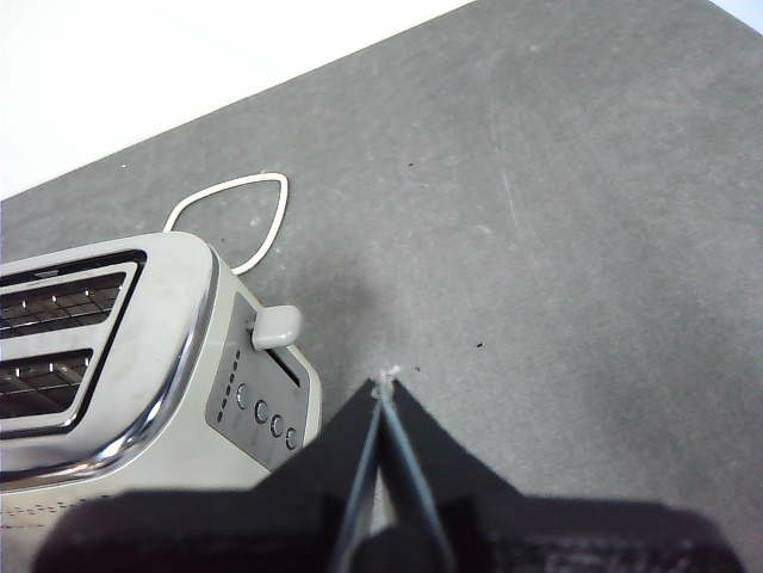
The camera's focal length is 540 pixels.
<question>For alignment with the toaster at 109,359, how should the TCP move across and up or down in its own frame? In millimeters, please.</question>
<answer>The sideways and vertical offset from the gripper's axis to the toaster at 109,359 is 142 mm to the left and 61 mm down.</answer>
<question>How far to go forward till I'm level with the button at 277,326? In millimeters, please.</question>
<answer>Looks like 175 mm.</answer>
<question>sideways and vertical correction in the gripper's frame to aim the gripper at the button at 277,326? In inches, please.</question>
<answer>The alignment correction needed for the button at 277,326 in the gripper frame is 2.7 in to the left and 2.6 in down.</answer>
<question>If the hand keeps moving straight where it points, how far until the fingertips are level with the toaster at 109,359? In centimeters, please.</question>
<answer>12.5 cm.</answer>
